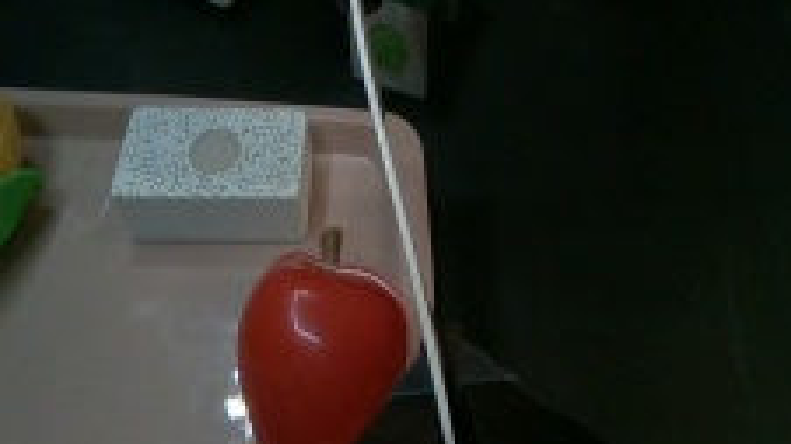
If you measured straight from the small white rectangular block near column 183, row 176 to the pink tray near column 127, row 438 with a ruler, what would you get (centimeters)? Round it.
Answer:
8 centimeters
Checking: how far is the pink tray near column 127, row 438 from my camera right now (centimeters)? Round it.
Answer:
20 centimeters
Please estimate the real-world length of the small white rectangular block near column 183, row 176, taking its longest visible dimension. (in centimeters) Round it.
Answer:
8 centimeters
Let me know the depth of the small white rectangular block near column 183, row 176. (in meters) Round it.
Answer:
0.22 meters
